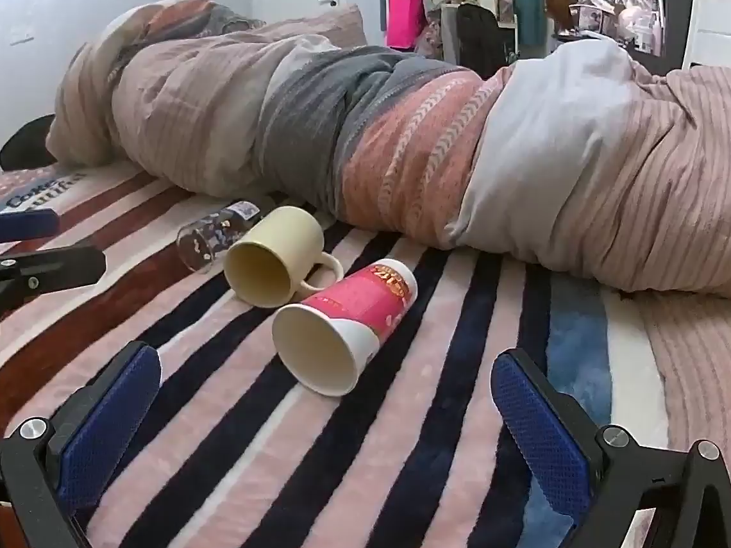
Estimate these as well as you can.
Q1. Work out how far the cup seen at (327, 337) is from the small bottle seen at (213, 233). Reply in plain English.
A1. 22.4 cm

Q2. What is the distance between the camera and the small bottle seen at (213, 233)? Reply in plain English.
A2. The depth is 45.5 cm.

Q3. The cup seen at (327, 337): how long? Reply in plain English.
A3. It comes to about 12.2 cm.

